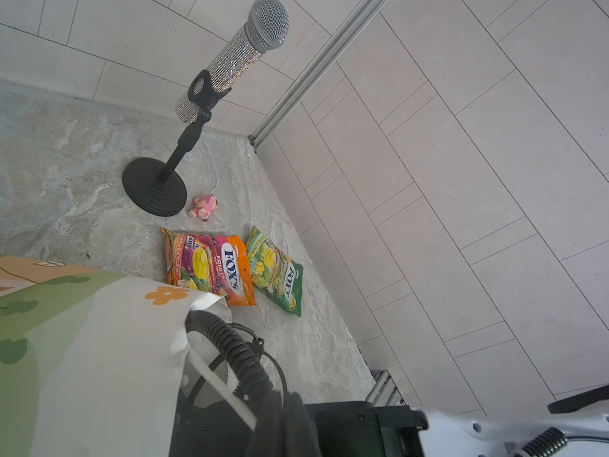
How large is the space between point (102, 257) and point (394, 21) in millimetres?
754

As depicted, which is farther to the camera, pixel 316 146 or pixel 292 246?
pixel 316 146

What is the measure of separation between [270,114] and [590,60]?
67.1 centimetres

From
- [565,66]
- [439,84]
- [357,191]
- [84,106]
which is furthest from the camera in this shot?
[357,191]

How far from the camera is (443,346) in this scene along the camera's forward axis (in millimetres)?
717

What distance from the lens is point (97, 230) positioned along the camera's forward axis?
0.401m

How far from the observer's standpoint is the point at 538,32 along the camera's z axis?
1.929 ft

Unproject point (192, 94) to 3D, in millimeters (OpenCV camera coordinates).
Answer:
(-172, -190, 435)

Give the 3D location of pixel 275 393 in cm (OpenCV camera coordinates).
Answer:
(-0.9, 4.8, 8.8)

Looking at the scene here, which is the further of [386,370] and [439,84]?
[386,370]

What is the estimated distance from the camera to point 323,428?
20.0 cm

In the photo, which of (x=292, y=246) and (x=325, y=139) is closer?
(x=292, y=246)

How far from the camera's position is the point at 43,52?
42.9 centimetres

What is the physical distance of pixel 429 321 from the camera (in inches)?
28.62

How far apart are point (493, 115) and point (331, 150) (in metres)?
0.358

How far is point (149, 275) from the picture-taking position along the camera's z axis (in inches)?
16.89

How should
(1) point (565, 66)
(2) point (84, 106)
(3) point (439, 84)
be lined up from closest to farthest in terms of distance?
1. (2) point (84, 106)
2. (1) point (565, 66)
3. (3) point (439, 84)

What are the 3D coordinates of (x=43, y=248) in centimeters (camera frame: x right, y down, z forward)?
(-33.3, 2.3, 34.1)

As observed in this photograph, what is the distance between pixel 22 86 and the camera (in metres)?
0.436

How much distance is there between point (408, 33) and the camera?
0.692 m

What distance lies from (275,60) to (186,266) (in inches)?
20.64

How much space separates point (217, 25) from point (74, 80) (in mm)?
276

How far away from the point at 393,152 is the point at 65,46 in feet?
2.196
